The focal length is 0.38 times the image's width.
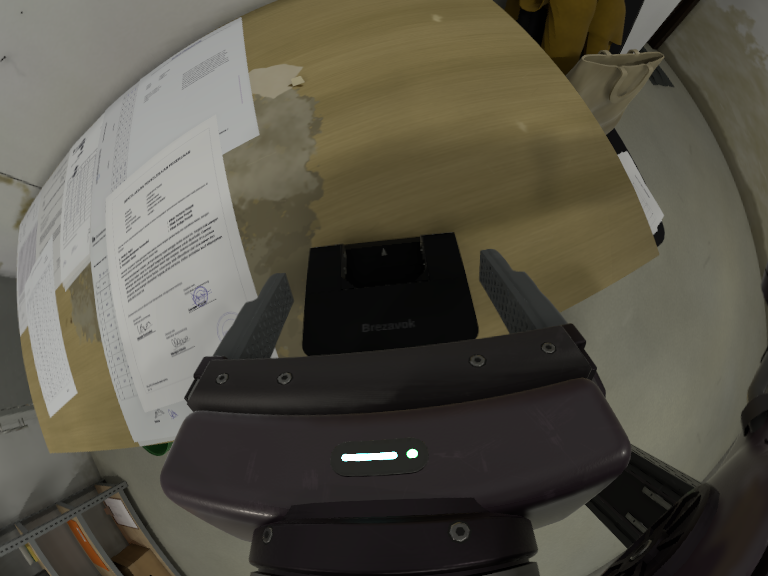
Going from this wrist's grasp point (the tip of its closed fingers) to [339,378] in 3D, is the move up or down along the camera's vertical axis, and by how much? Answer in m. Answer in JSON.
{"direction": "down", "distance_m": 0.030}

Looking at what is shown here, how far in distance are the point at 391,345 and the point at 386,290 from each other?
3.6 cm

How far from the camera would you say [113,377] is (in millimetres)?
245

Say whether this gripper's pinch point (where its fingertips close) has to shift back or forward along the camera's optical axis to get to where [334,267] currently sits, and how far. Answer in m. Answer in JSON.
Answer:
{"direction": "forward", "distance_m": 0.027}

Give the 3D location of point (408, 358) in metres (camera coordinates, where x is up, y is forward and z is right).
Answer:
(-0.018, 0.074, 0.006)

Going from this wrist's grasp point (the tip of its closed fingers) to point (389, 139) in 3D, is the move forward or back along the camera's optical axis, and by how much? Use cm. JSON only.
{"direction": "forward", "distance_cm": 8.4}

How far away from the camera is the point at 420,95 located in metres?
0.250

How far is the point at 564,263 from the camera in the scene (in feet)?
0.756

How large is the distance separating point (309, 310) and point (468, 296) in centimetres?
9.8

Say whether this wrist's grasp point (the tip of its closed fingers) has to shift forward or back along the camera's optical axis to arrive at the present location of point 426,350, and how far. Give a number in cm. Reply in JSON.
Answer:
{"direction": "back", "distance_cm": 8.8}

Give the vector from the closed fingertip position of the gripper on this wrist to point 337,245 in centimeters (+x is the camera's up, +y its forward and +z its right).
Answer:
(2.3, 3.8, -3.3)

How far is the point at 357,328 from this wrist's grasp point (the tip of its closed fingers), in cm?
3.4

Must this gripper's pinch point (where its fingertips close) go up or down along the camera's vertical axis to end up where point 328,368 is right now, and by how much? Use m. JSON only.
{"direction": "down", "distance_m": 0.028}

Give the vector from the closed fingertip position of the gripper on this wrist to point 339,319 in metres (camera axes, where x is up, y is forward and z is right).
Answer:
(-0.026, 0.007, -0.026)

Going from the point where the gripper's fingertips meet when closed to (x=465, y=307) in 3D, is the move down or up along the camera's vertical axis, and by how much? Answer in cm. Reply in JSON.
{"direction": "down", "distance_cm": 1.8}

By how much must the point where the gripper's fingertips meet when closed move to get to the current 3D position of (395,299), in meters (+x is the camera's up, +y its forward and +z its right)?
(-0.014, 0.011, 0.007)

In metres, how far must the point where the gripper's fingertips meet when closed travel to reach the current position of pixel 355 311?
0.028

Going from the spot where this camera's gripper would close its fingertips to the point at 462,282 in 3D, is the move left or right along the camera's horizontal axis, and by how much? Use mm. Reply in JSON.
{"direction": "right", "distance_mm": 49}

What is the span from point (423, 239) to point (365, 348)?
8.5cm

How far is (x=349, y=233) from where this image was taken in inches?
9.53
